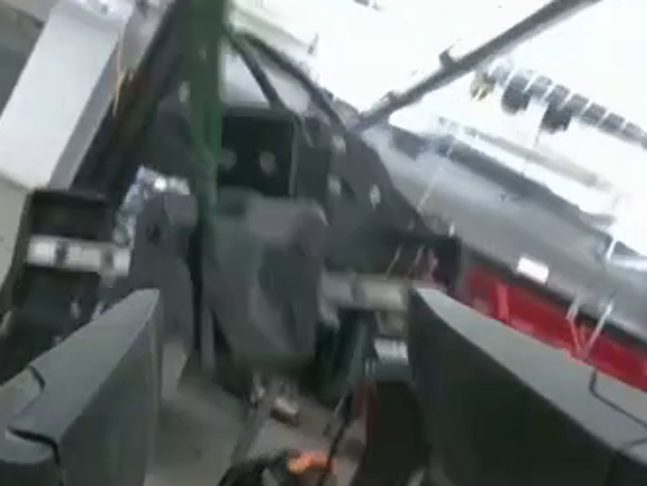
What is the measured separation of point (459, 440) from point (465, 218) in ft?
15.699

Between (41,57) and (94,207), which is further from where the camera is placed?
(41,57)

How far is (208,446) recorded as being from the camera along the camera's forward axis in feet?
10.820

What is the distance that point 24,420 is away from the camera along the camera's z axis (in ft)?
0.192

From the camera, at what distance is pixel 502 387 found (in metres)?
0.080

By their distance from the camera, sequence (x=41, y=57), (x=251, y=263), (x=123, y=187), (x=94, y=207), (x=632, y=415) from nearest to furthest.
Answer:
(x=632, y=415)
(x=251, y=263)
(x=94, y=207)
(x=123, y=187)
(x=41, y=57)

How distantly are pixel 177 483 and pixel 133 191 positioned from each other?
2588 mm

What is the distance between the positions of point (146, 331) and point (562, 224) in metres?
4.997

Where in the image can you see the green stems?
(197,28)

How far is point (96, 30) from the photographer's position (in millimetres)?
4721

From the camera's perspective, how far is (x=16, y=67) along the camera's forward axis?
4658 mm

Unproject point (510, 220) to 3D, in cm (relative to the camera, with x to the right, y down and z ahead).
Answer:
(131.4, -17.1, 478.4)

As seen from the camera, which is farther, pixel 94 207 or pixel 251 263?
pixel 94 207

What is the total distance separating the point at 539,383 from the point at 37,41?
17.698ft

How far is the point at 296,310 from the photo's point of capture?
224 mm

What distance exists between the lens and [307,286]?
227mm

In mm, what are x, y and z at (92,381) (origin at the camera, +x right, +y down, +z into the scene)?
(-26, 16, 69)

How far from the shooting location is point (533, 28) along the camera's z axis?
2.398 m
